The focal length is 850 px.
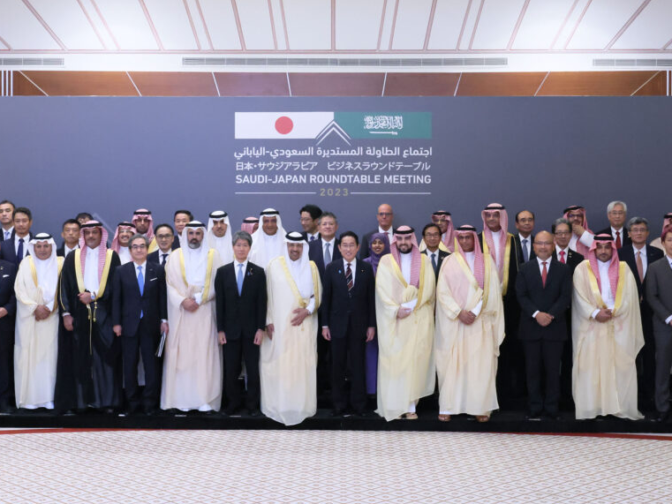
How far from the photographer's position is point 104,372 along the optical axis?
6.14 m

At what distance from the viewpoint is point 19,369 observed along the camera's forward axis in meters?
6.18

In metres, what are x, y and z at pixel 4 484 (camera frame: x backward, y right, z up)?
(-4.40, -1.71, -1.20)

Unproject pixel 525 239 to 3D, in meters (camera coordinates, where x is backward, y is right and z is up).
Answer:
(-6.87, 1.53, 0.10)

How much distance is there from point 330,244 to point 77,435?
7.77 feet

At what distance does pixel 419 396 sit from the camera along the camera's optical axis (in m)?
6.15

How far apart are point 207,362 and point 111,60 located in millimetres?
4452

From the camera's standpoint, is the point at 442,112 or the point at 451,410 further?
the point at 442,112

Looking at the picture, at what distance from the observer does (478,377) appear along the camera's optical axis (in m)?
6.04

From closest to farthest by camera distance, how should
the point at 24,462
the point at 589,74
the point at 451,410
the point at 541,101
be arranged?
1. the point at 24,462
2. the point at 451,410
3. the point at 541,101
4. the point at 589,74

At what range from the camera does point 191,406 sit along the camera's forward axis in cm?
614

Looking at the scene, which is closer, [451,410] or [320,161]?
[451,410]

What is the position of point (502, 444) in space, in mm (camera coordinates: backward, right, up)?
(-5548, 1078, -1250)

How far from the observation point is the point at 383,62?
9.20 m

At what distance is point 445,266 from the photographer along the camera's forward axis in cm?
617

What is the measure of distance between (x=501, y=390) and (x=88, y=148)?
13.9 ft

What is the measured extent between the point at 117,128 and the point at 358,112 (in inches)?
87.0

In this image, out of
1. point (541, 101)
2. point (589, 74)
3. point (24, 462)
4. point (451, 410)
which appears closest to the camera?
point (24, 462)

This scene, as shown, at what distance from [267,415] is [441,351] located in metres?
1.33

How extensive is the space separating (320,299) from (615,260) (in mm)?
2160

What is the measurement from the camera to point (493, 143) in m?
7.73

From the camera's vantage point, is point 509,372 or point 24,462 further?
point 509,372

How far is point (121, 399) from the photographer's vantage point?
6191mm
